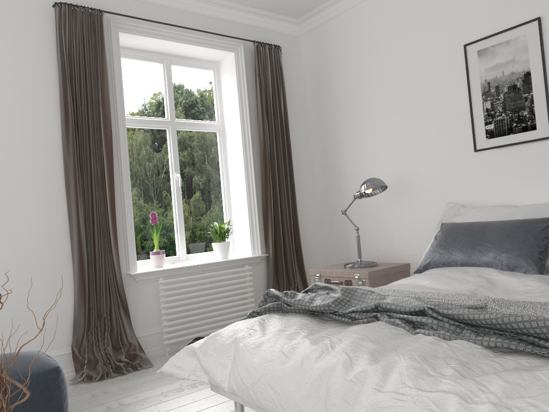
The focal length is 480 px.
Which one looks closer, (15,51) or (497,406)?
(497,406)

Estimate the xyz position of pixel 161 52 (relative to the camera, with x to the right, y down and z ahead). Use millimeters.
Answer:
(-1040, -1404, 4362)

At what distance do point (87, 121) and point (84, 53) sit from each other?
51 centimetres

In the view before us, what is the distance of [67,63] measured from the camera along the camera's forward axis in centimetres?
345

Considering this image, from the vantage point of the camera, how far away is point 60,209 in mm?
3428

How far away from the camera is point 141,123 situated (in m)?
4.20

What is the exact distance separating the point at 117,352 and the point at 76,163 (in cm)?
141

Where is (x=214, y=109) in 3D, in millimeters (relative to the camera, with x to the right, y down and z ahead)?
(-598, -954, 4715)

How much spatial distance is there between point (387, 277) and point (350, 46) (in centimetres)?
221

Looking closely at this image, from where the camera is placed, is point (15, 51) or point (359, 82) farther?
point (359, 82)

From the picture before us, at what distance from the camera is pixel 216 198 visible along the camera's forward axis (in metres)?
4.65

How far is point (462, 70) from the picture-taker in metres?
3.60

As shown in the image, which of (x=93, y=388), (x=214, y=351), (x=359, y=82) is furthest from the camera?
(x=359, y=82)

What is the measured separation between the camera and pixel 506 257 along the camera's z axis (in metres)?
2.72

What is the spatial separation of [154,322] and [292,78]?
9.03ft

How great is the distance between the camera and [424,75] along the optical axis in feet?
12.7

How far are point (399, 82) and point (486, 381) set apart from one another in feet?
10.5

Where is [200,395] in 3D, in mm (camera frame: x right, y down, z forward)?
(-437, 1115, 2797)

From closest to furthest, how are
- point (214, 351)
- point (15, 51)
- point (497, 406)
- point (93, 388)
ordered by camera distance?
1. point (497, 406)
2. point (214, 351)
3. point (93, 388)
4. point (15, 51)

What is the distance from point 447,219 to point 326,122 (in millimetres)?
1769

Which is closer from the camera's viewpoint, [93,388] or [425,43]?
[93,388]

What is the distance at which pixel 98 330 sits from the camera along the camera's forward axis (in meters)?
3.45

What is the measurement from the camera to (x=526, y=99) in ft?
10.6
